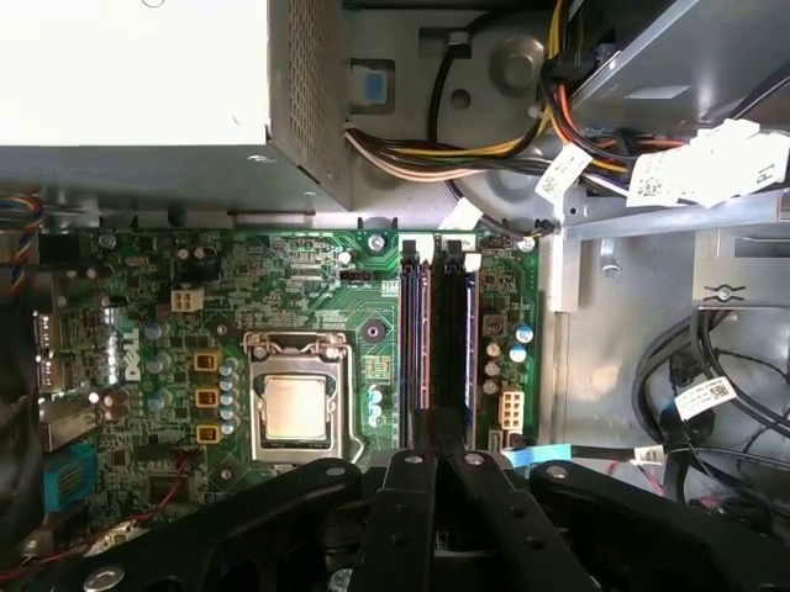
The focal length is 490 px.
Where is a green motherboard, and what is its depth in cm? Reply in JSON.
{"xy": [174, 326], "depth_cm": 24.3}
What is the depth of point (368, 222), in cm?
24.5
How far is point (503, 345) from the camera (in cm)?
23.7
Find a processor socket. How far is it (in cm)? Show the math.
Pixel: (303, 422)
Edges: (251, 400), (351, 392)
Size in pixels = sqrt((351 - 251)^2 + (400 - 392)^2) = 100 px
Real size ≈ 4.9 cm
Distance from the camera = focal length * real size / size in pixels = 490 * 4.9 / 100 = 24.0 cm
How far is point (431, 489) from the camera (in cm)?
10.4
